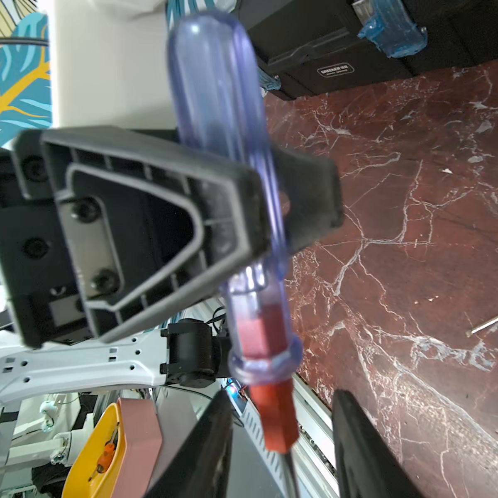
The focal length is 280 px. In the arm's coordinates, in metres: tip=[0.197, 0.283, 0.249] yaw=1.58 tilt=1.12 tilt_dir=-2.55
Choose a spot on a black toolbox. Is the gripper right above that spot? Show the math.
Black toolbox: pixel (311, 50)
Where the gripper would land: (490, 384)
Offset right in the image ≈ -0.076 m
Offset up in the image ≈ 0.361 m
Image right, in the arm's axes = (cos(yaw), sin(yaw)) = (cos(1.58), sin(1.58)) = (-0.009, 1.000)
Image up, in the arm's axes = (-sin(yaw), cos(yaw)) = (-1.000, -0.009)
Move = offset right × image right + offset up × image up = -0.076 × (-0.009, 1.000) + 0.361 × (-1.000, -0.009) = (-0.360, -0.079) m
New position = tip + move = (0.197, 0.283) + (-0.360, -0.079) = (-0.163, 0.204) m
Distance to move = √((-0.360)² + (-0.079)²) = 0.369 m
Lined up (within 0.02 m)? 0.369 ≥ 0.02, so no
